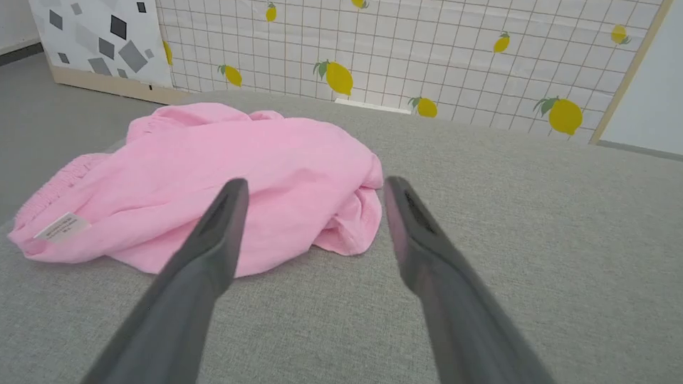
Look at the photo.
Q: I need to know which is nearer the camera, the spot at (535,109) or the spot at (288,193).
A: The spot at (288,193)
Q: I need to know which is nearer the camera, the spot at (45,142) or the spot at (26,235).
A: The spot at (26,235)
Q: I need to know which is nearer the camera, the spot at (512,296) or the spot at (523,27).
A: The spot at (512,296)
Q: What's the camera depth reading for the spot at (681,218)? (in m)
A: 0.350 metres
